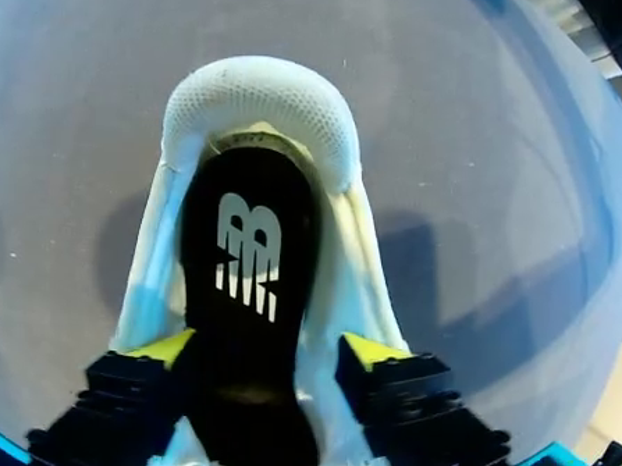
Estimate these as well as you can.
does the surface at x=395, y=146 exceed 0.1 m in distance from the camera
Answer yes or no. Yes.
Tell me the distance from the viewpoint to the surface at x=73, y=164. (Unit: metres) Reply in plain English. Roughly 0.144 m from the viewpoint.
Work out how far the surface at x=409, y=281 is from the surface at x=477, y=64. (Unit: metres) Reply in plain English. Looks like 0.195 m.
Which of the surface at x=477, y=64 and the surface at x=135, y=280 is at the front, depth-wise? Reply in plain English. the surface at x=135, y=280
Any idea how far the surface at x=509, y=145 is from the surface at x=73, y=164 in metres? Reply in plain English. The distance is about 0.339 m.
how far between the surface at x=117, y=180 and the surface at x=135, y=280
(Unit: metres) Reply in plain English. Best guess: 0.103 m.
